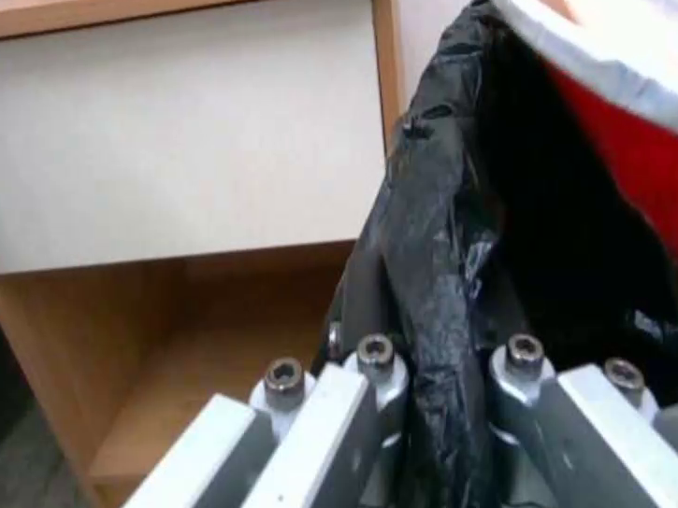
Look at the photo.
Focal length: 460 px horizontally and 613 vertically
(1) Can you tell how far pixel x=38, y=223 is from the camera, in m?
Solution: Approximately 0.406 m.
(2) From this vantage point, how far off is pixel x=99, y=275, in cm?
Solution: Approximately 57.2 cm.
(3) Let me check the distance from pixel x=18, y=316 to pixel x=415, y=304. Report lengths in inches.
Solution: Approximately 19.2 in.
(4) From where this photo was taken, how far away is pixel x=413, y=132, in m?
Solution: Approximately 0.128 m.
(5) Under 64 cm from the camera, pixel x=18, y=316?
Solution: Yes.
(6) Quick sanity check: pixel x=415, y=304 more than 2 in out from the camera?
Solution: Yes.
